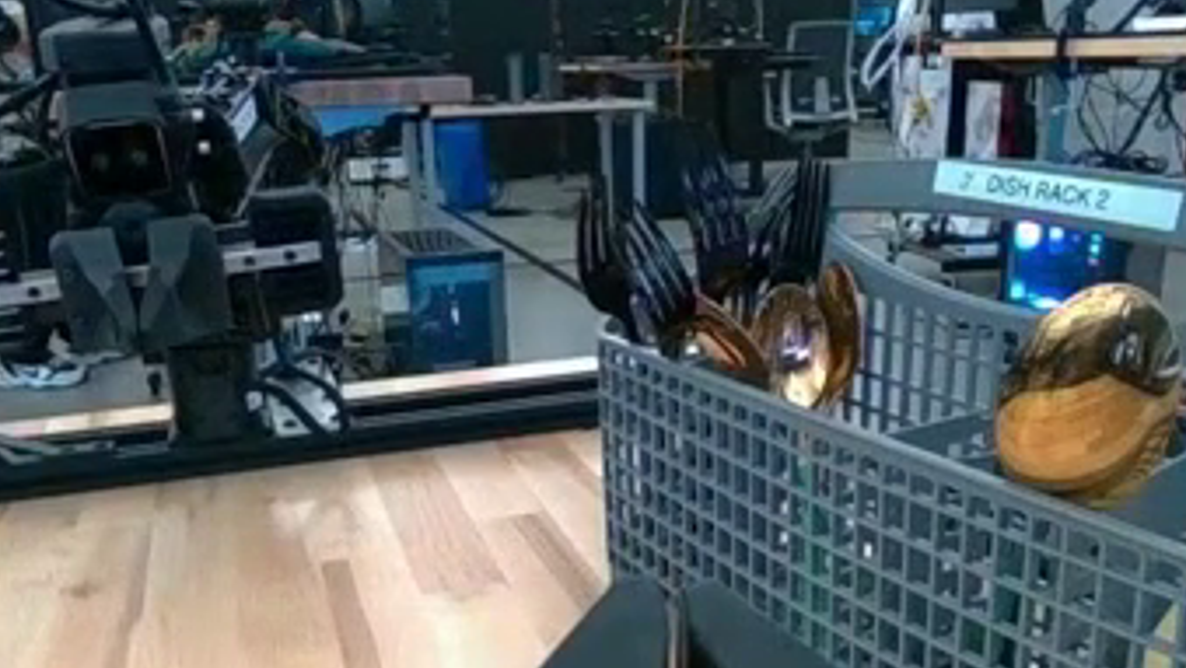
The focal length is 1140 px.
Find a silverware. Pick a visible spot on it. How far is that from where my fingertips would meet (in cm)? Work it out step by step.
Where the fingertips would meet: pixel (679, 629), depth ≈ 10.9 cm
Silverware: pixel (1086, 389), depth ≈ 29.4 cm
Forward = object depth - fingertip depth = 29.4 - 10.9 = 18.5 cm
Right of the fingertips ≈ 12.3 cm
Down from the fingertips ≈ -3.0 cm
Distance = √(forward² + right² + down²) = √(18.5² + 12.3² + (-3.0)²) = 22.4 cm
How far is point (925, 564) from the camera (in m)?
0.36
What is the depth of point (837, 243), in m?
0.48
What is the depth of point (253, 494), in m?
0.69
